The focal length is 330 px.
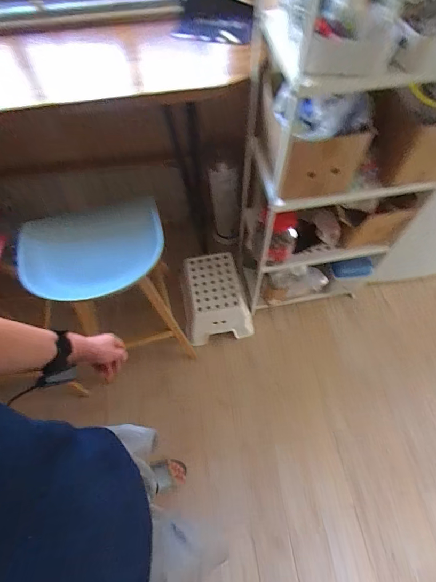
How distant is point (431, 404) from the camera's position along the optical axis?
1.69m

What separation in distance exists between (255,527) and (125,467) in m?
1.09

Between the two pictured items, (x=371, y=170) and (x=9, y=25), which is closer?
(x=371, y=170)

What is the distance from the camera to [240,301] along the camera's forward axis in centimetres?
158.5

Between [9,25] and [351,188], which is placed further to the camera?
[9,25]

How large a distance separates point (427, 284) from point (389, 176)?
1.14 metres

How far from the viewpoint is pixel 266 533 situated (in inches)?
54.22

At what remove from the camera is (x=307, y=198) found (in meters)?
1.07

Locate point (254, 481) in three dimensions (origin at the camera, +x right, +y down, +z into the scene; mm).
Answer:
(171, 884, 1502)

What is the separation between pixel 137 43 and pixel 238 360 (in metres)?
1.41

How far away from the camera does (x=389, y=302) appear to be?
1.79 metres

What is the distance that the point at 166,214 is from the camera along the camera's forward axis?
1957 millimetres

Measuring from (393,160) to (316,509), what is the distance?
1.40 meters

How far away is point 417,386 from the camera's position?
170.8 centimetres

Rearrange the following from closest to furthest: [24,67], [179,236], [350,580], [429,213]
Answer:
[350,580] < [24,67] < [429,213] < [179,236]

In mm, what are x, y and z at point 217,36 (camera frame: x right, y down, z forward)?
(-2, -896, 1199)

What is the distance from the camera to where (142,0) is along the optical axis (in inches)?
49.93

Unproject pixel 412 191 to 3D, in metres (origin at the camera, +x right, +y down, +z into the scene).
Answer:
(0.637, -0.324, 1.098)

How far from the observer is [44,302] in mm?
1426

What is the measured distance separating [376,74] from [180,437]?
1.58 meters

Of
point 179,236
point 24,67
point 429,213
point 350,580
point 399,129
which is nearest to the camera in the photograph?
point 399,129

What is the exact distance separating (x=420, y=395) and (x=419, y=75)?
1506 millimetres

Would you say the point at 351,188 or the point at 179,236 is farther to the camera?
the point at 179,236
